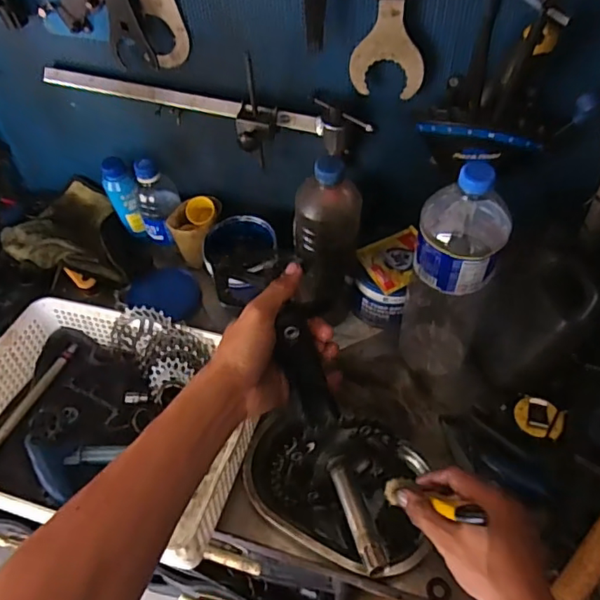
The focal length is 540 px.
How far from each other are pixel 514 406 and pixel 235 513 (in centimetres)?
35.3

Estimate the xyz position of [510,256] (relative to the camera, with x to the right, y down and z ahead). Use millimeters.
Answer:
(246, -51, 636)

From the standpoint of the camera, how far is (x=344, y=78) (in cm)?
59.0

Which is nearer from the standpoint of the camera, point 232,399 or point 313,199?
point 232,399

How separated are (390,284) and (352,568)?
0.325 meters

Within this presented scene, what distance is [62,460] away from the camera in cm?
59.8

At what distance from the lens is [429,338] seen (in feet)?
2.384

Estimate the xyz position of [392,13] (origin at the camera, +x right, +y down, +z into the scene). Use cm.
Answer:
(8.8, -27.2, 51.7)

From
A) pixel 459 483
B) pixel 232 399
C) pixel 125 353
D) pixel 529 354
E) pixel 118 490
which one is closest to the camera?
pixel 118 490

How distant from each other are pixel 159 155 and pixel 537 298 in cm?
53.1

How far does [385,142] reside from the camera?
0.643 m

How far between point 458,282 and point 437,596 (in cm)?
31.4

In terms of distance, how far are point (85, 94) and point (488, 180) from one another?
54.1 cm

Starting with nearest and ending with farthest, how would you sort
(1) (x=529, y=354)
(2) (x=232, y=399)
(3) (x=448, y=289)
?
(2) (x=232, y=399)
(3) (x=448, y=289)
(1) (x=529, y=354)

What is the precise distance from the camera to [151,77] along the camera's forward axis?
666 millimetres

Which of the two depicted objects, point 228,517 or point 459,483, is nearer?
point 459,483

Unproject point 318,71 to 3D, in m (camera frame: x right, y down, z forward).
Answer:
(0.020, -0.250, 0.595)

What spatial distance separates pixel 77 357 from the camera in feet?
2.376

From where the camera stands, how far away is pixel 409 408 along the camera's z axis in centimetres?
68.5

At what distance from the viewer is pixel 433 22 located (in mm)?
530

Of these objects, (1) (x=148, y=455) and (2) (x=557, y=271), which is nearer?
(1) (x=148, y=455)

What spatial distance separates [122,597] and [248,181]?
0.541 metres

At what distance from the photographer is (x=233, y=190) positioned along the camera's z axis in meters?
0.772
